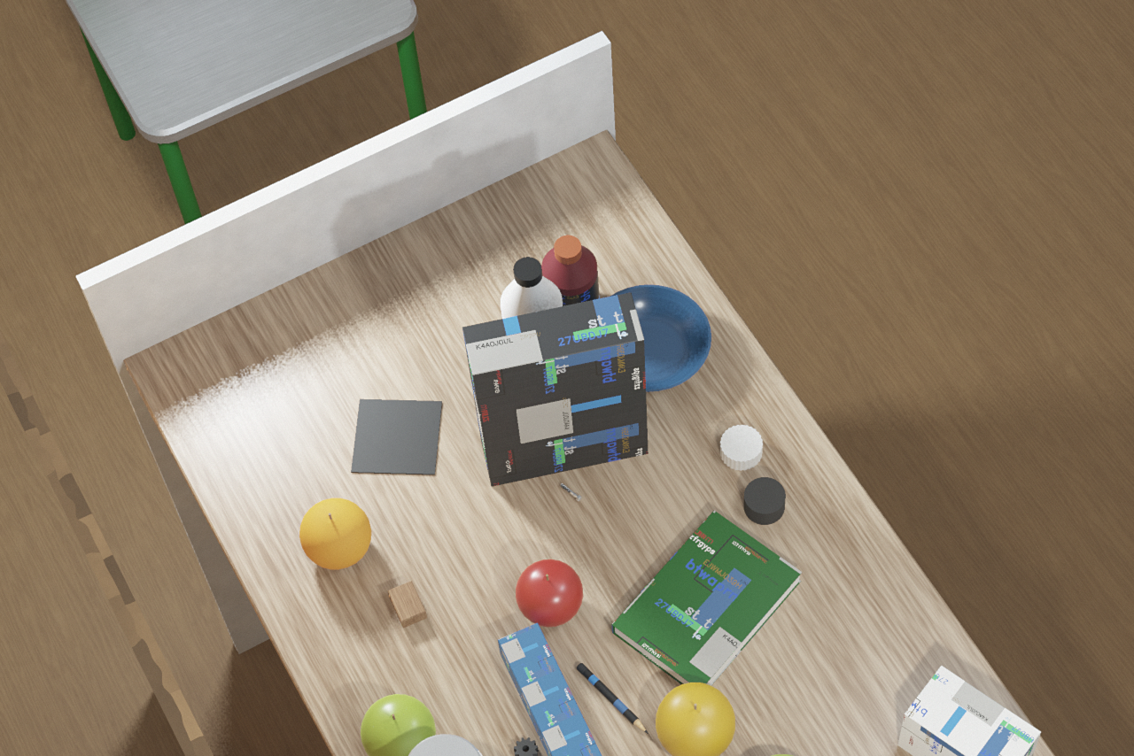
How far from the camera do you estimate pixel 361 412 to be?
252.0 cm

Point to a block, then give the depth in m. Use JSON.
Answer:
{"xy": [407, 604], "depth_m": 2.380}

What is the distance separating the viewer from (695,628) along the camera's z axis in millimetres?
2344

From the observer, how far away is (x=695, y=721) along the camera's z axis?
2.238m

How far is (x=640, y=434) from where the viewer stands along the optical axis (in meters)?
2.435

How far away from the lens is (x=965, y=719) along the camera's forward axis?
221.3 cm

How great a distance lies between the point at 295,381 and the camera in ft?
8.354

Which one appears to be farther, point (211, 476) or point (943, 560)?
point (943, 560)

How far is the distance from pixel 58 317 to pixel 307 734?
837 millimetres

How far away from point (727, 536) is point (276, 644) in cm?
49.0

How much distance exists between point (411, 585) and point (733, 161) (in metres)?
1.473

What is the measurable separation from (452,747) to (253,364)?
570 mm

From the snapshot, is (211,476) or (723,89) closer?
(211,476)

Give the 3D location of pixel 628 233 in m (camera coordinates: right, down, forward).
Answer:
(0.072, -0.168, 2.628)

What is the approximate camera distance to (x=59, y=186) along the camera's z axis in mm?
3717

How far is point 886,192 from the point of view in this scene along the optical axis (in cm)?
363.1

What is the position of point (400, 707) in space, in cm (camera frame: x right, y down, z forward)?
(-16.6, 33.1, 226.5)

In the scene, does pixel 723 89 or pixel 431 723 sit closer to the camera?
pixel 431 723
